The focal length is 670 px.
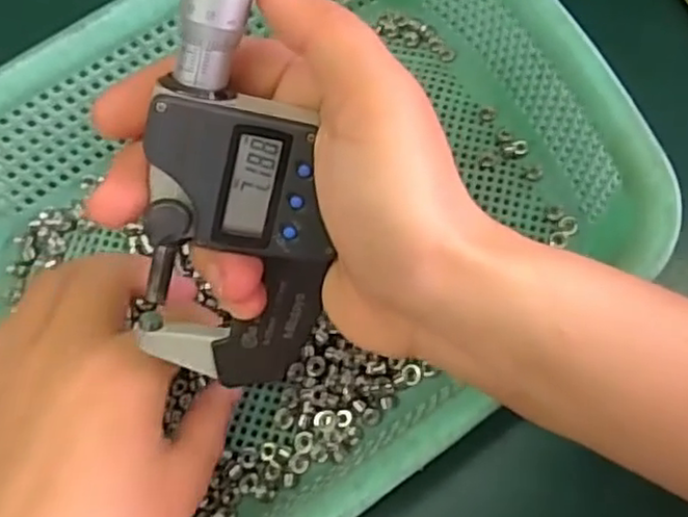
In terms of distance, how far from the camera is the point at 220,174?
193mm

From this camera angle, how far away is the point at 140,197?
0.20m

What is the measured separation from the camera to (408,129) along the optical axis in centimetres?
17.0

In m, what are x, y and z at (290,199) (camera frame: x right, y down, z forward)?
(-0.013, -0.018, 0.197)

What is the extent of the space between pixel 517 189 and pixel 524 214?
0.041 ft

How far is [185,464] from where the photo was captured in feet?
0.85

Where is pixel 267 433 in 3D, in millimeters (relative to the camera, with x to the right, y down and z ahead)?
(-28, 71, 317)

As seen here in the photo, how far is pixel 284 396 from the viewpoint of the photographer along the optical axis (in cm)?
32.0

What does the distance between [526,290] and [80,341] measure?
0.15 metres

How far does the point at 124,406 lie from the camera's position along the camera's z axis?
241 mm

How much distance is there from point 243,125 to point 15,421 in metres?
0.13

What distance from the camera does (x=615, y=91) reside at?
235 mm

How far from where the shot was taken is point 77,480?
0.23 metres

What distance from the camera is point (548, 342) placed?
0.18 m

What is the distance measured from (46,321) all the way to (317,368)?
107mm

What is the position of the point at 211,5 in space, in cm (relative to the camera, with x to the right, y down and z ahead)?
(-3.3, -6.6, 17.8)

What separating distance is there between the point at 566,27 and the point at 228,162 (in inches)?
5.66

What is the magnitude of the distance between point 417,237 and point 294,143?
0.149ft
